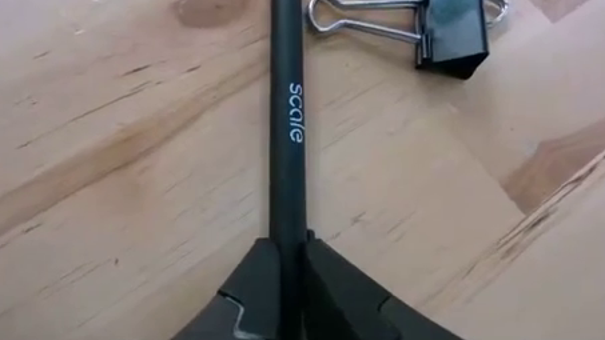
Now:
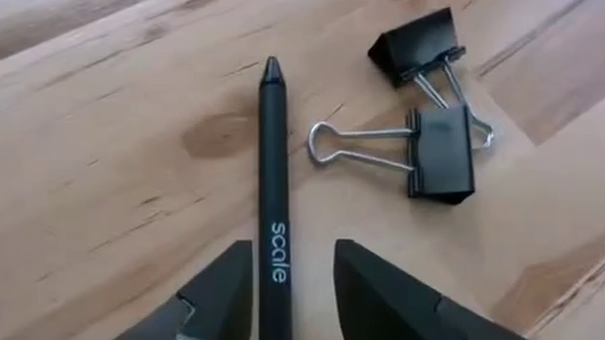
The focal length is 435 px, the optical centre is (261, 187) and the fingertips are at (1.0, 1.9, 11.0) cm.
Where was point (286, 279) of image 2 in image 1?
[302, 141]
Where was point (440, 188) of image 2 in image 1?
[450, 56]
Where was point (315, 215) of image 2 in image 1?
[318, 85]
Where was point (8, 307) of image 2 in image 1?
out of view
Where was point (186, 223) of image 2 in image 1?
[179, 92]
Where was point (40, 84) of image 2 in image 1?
out of view
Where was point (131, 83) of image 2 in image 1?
out of view
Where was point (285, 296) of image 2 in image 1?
[301, 159]
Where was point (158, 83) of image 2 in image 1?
out of view
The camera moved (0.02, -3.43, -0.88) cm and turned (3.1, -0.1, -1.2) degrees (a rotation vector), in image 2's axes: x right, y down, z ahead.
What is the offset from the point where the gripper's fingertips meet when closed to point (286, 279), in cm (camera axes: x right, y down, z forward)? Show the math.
In image 1: (302, 141)
Lens distortion: small
Without the rotation = (302, 141) rotated by (-3.1, 0.1, 1.2) degrees = (303, 166)
Disparity in y = 166 - 279 = -113 px
Pixels from centre = 166 - 187 = -21 px
Depth = (focal length · move down - pixels from centre · move ahead) / disparity = (435 · (-3.43) - (-21) · (-0.88)) / (-113) = (-1492.05 - 18.48) / (-113) = -1510.53 / (-113) = 13.4 cm
Right of the camera = (x - centre x) · depth / focal length = (286 - 261) · 13.4 / 435 = 0.8 cm
Down from the camera = (y - centre y) · depth / focal length = (279 - 187) · 13.4 / 435 = 2.8 cm
Offset = (right, down, depth) - fingertips = (0.8, 2.8, 13.4) - (1.0, 1.9, 11.0) = (-0.2, 0.9, 2.4) cm
Between the fingers? no
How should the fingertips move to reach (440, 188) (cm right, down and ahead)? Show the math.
In image 1: (450, 56)
Lens distortion: small
Without the rotation = (450, 56) rotated by (-3.1, 0.1, 1.2) degrees = (451, 85)
Disparity in y = 85 - 188 = -103 px
Pixels from centre = 85 - 187 = -102 px
Depth = (focal length · move down - pixels from centre · move ahead) / disparity = (435 · (-3.43) - (-102) · (-0.88)) / (-103) = (-1492.05 - 89.76) / (-103) = -1581.81 / (-103) = 15.4 cm
Right of the camera = (x - centre x) · depth / focal length = (440 - 261) · 15.4 / 435 = 6.3 cm
Down from the camera = (y - centre y) · depth / focal length = (188 - 187) · 15.4 / 435 = 0.0 cm
Offset = (right, down, depth) - fingertips = (6.3, 0.0, 15.4) - (1.0, 1.9, 11.0) = (5.3, -1.9, 4.4) cm
Between the fingers? no
